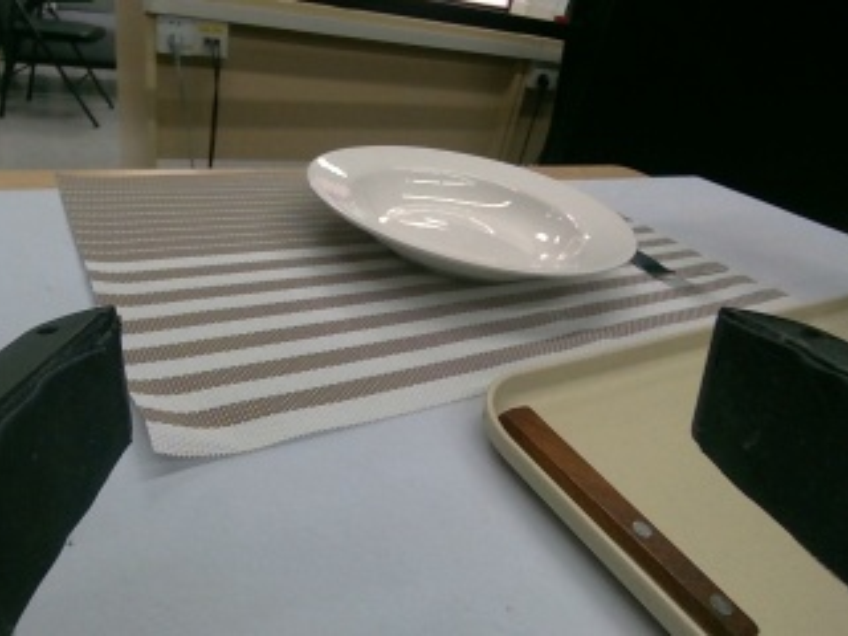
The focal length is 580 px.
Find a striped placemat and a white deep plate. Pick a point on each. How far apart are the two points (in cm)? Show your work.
Striped placemat: pixel (300, 337), depth ≈ 26.7 cm
White deep plate: pixel (475, 218), depth ≈ 42.5 cm
Difference in the image plane ≈ 14.3 cm
Depth difference = 42.5 - 26.7 = 15.8 cm
Straight-line distance = sqrt(difference in the image plane^2 + depth difference^2) = sqrt(14.3^2 + 15.8^2) = 21.3 cm
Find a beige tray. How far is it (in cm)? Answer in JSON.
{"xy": [616, 401], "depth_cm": 25.7}
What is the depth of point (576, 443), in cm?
22.9
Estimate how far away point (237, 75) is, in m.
1.505
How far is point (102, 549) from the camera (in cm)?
16.1
